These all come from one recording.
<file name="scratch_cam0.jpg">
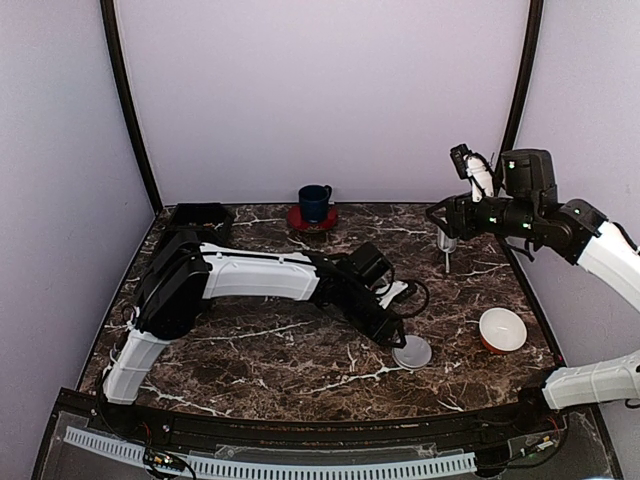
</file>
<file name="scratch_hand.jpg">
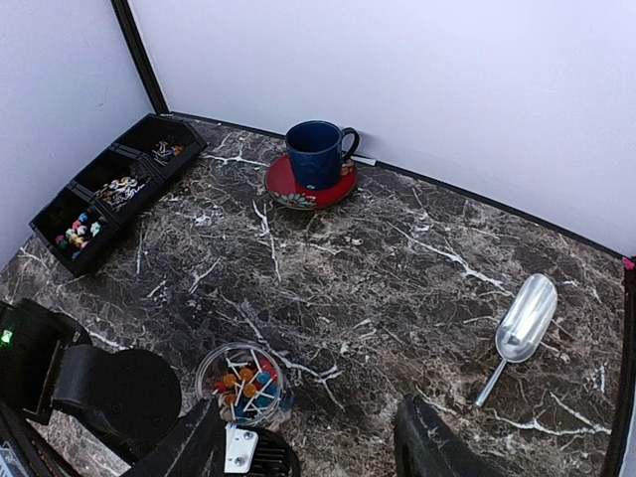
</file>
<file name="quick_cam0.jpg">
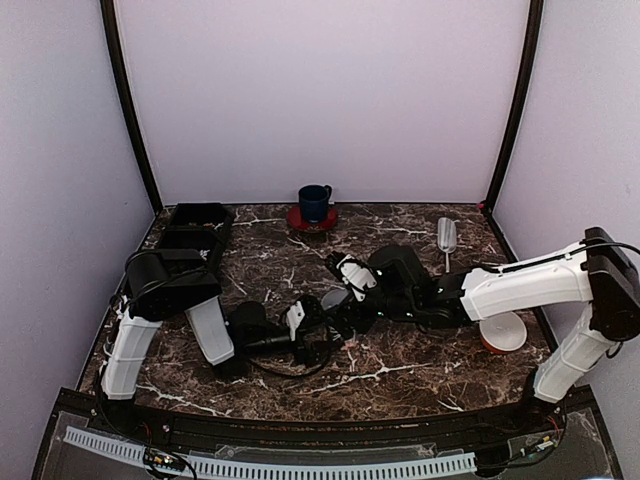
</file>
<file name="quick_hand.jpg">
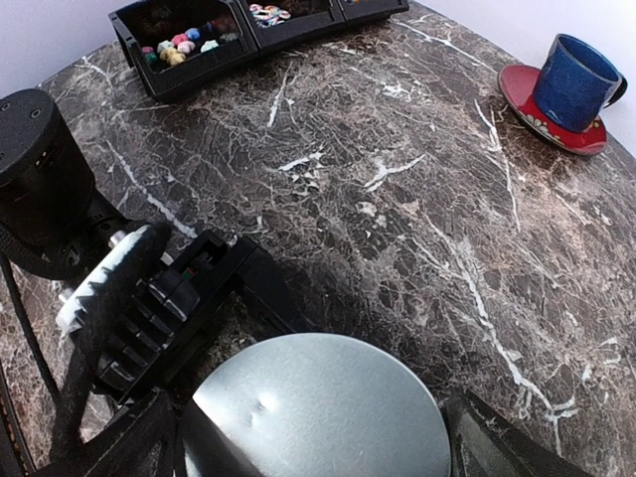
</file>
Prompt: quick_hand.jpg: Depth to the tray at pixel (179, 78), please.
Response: 0.295 m or so.

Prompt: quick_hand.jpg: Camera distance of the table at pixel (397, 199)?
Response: Depth: 0.263 m.

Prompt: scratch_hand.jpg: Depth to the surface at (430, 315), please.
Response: Looks like 0.416 m.

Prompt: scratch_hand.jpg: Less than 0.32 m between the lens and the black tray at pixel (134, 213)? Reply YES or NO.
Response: NO.

